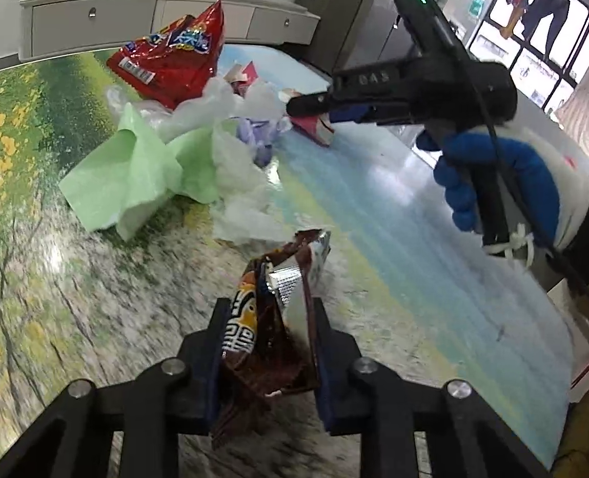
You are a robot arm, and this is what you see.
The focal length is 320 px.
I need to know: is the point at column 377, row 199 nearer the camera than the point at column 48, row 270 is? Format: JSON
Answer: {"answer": false}
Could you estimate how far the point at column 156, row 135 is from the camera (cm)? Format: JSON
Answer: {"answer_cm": 15.4}
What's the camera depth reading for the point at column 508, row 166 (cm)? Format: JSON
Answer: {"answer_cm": 17.1}
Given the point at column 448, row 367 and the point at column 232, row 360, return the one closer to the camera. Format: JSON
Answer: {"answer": "point at column 232, row 360"}
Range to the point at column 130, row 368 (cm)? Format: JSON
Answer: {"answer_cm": 11.1}
